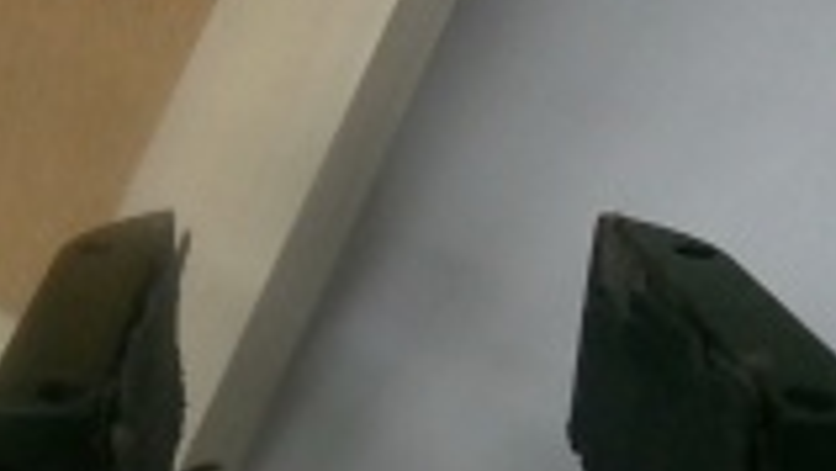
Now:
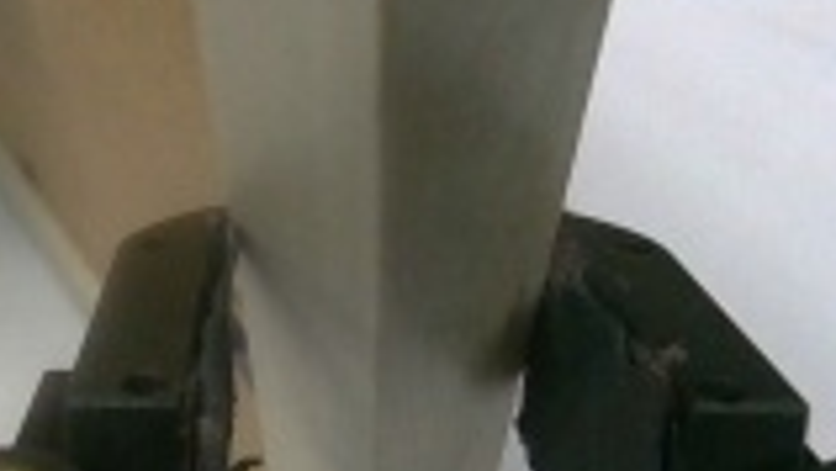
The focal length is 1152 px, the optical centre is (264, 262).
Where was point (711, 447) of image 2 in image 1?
on the gripper
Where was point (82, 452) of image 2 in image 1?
on the gripper
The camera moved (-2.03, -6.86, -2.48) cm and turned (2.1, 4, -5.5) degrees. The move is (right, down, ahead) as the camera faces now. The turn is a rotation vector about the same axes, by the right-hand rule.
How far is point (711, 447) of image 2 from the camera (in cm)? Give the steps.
Match in image 1: it moves with the camera, so can't triangulate
Depth by eye ≈ 7.3 cm
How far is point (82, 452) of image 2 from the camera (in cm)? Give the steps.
Match in image 1: it moves with the camera, so can't triangulate
Depth by eye ≈ 7.4 cm
